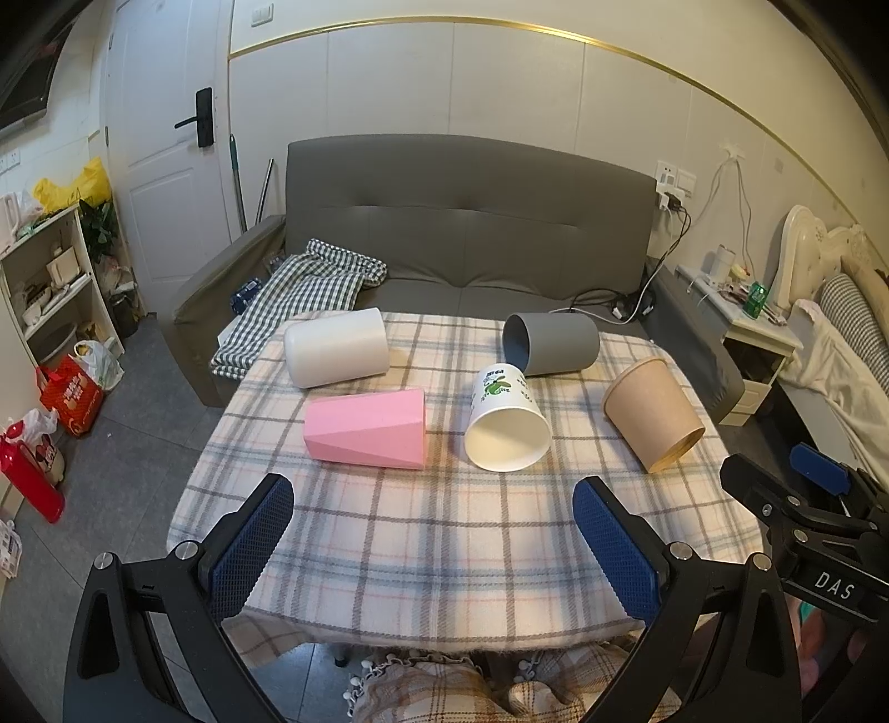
<question>Does moving the white cup seen at <507, 435> a short way to the right in the image take it farther from the brown paper cup seen at <646, 405>?</question>
<answer>No</answer>
<question>Looking at this photo directly, which side of the picture is the brown paper cup seen at <646, 405> on, left or right?</question>
<answer>Right</answer>
